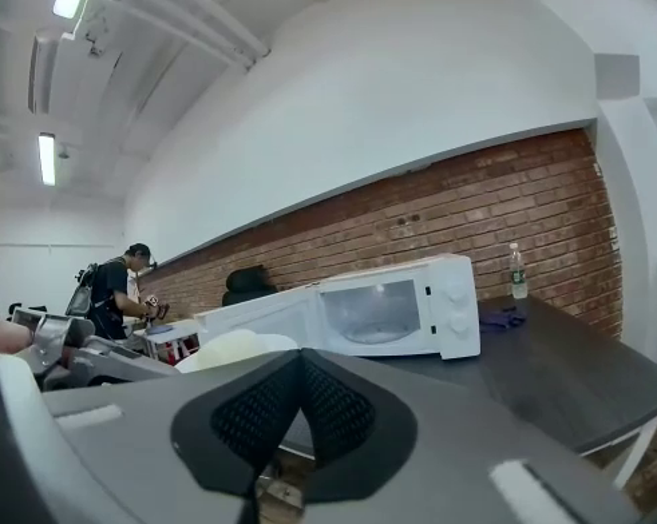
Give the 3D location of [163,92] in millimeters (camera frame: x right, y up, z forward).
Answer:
(-1725, 1830, 1337)

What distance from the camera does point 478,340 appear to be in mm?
427

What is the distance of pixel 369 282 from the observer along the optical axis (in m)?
0.569

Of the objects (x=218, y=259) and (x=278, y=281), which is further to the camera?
(x=218, y=259)

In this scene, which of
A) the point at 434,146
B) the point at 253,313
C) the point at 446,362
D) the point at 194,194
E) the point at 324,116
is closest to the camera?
the point at 253,313

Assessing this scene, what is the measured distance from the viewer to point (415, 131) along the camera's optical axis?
0.802 m

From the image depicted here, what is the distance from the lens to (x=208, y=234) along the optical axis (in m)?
1.498

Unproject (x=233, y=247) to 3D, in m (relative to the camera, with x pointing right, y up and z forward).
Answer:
(-0.785, 0.114, 1.559)

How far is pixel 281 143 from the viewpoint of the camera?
3.662ft

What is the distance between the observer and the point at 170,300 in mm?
2210

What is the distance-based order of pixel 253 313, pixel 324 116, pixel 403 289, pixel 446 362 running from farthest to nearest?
pixel 324 116
pixel 403 289
pixel 446 362
pixel 253 313

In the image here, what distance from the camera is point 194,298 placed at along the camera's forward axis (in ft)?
6.219

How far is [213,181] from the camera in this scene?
1434 mm

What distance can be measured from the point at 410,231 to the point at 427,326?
58.2cm

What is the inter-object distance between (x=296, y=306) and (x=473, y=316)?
449 mm

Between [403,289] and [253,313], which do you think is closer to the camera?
[253,313]

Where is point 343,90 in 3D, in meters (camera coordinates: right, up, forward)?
(0.105, 0.956, 0.921)

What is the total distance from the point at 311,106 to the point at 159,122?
2.263m

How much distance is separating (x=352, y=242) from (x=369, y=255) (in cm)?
12.1

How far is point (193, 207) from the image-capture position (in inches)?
62.84

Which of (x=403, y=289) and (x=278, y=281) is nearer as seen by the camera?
(x=403, y=289)

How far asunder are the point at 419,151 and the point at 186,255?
2.327 meters

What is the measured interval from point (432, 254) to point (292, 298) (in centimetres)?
73.5
